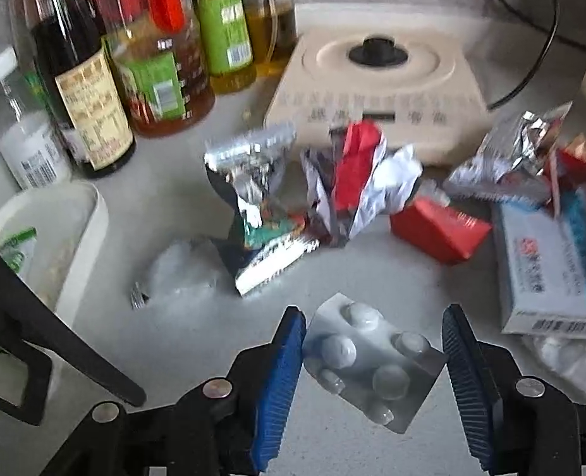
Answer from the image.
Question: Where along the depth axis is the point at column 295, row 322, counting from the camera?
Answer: Measured from the camera, the point at column 295, row 322 is 0.115m away.

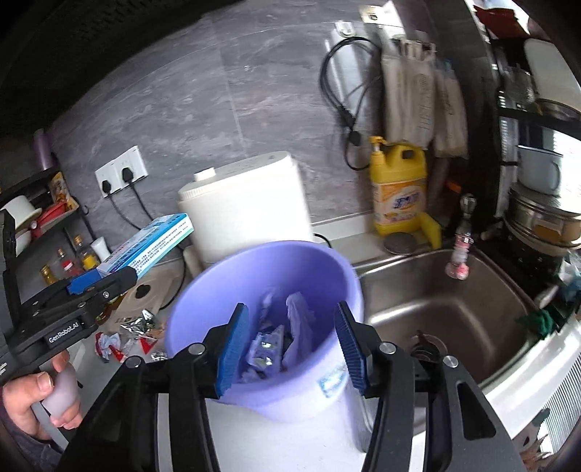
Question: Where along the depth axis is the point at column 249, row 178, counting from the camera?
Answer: Measured from the camera, the point at column 249, row 178 is 0.279m away.

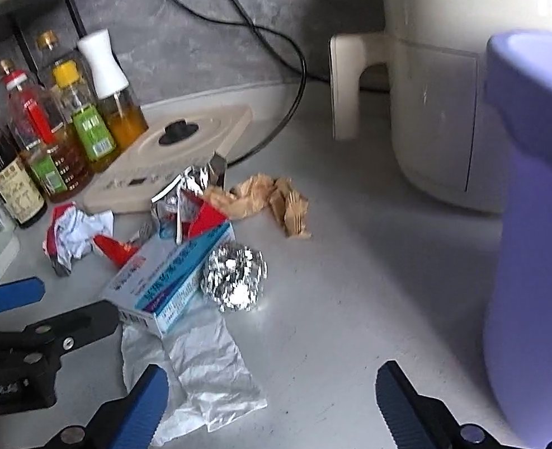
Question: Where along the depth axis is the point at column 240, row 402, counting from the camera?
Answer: Measured from the camera, the point at column 240, row 402 is 0.170m away.

